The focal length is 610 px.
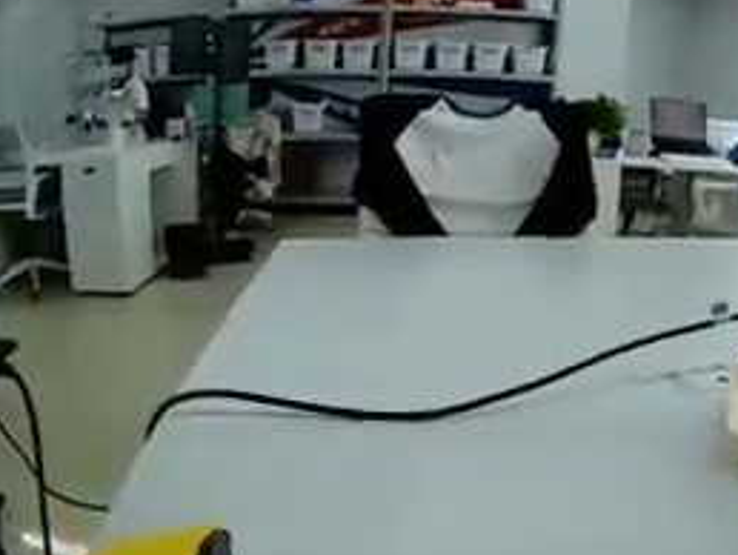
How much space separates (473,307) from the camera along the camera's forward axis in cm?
69.6

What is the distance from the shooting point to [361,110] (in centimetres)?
112.3

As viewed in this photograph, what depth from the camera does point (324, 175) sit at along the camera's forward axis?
4853 mm

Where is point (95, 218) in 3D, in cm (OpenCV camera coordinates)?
(-148.1, -28.8, 296.1)

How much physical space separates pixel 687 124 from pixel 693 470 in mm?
3107

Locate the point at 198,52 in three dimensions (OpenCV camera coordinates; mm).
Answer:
(-1117, -1317, 3426)

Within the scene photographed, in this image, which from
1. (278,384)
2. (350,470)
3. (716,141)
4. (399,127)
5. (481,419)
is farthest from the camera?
(716,141)

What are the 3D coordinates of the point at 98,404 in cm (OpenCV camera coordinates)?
(-100.8, 43.9, 199.5)

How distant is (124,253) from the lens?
9.908 feet

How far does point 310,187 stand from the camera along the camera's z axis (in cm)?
488.3

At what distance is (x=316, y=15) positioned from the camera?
15.738ft

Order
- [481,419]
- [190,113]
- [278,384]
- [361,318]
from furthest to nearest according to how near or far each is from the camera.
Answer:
[190,113] → [361,318] → [278,384] → [481,419]

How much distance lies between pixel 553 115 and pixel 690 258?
41.8 centimetres

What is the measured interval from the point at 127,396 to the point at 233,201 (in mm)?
2193

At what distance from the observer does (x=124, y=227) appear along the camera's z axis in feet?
9.91

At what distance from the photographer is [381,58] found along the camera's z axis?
4.62 meters

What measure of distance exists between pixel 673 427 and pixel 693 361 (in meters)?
0.14

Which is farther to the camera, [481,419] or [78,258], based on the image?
[78,258]

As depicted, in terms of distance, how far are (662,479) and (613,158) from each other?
2619 mm

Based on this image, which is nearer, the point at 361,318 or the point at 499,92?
the point at 361,318

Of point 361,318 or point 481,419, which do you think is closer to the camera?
point 481,419

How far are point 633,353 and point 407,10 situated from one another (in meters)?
4.61

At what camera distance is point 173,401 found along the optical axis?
1.565 ft
